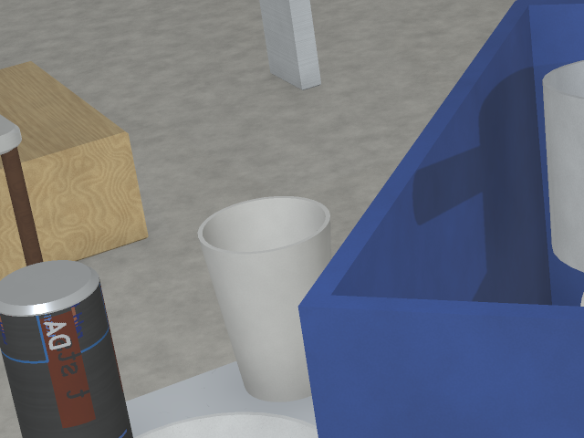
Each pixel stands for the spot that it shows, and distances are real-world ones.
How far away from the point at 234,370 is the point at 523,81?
275mm

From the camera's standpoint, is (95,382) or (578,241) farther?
(95,382)

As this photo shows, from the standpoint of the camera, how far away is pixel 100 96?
3.956m

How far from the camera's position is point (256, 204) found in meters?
1.005

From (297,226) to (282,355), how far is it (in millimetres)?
88

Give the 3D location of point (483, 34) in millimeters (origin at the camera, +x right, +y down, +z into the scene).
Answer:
(494, -477, 3983)

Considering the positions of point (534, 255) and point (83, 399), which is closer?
point (83, 399)

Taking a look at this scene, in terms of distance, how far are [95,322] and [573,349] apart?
1.270 feet

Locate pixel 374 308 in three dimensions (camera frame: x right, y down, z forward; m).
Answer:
(0.033, 0.036, 0.615)

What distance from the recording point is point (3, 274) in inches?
117.48

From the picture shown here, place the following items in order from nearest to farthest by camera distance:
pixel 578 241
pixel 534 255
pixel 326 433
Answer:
pixel 326 433 → pixel 578 241 → pixel 534 255

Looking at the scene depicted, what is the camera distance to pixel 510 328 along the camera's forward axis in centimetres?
59.6

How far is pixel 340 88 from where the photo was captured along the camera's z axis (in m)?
3.754

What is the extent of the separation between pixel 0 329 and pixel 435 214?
0.284m

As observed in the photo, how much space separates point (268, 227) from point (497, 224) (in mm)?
180

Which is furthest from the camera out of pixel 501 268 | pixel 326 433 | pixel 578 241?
pixel 501 268

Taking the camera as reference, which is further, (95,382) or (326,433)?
(95,382)

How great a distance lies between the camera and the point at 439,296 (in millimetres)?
780

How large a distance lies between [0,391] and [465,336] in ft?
6.880

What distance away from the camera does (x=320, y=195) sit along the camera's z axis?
317.9 cm

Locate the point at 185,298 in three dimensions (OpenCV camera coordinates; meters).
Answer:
(-0.195, 0.147, 2.833)

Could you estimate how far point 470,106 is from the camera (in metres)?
0.827

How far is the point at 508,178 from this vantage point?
91.1cm
